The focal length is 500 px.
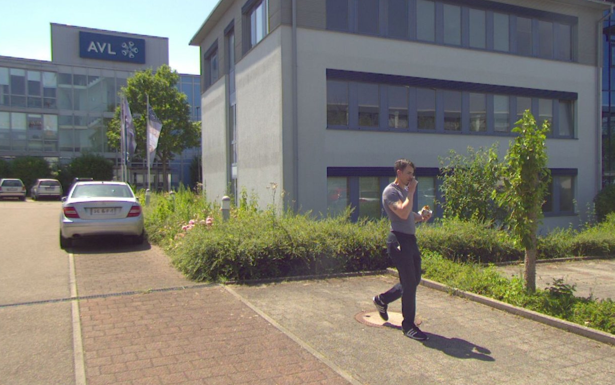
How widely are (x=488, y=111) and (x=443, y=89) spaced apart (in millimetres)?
2345

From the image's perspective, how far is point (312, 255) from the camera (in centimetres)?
804

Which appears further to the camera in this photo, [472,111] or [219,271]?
[472,111]

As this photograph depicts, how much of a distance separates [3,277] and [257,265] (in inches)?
150

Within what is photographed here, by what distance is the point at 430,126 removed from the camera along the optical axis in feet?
61.2

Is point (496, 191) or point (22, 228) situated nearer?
point (496, 191)

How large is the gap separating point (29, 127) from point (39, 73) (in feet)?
24.2

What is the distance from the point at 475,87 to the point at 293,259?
557 inches

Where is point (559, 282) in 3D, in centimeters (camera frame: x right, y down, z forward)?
(397, 136, 777)

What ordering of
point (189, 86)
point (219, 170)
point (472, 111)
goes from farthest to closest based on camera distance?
point (189, 86) → point (219, 170) → point (472, 111)

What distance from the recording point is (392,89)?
1796 cm

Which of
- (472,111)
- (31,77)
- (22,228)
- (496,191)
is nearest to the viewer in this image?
(496,191)

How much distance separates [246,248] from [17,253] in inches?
224

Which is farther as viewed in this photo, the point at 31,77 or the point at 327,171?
the point at 31,77

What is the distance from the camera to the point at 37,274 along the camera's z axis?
303 inches

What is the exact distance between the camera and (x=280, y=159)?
646 inches

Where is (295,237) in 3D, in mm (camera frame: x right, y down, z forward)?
(-183, 694, 7965)

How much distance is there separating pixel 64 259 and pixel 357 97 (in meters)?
11.1

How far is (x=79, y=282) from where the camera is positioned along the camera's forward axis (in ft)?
23.6

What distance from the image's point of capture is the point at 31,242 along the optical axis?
11.9m

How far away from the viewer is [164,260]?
9027 mm

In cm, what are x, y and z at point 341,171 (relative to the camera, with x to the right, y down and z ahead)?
(118, -68, 1697)

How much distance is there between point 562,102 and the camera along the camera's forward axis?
836 inches
